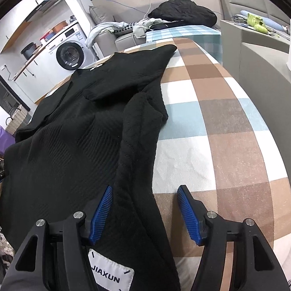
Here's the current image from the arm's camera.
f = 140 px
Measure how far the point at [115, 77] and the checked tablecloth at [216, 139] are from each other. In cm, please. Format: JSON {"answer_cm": 27}
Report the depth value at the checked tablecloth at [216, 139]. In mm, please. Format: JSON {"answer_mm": 149}
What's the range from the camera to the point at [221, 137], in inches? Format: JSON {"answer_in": 6}
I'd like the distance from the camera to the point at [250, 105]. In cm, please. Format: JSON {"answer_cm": 16}
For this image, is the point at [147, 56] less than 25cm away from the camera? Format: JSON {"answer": false}
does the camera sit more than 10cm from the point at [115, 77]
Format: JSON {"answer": true}
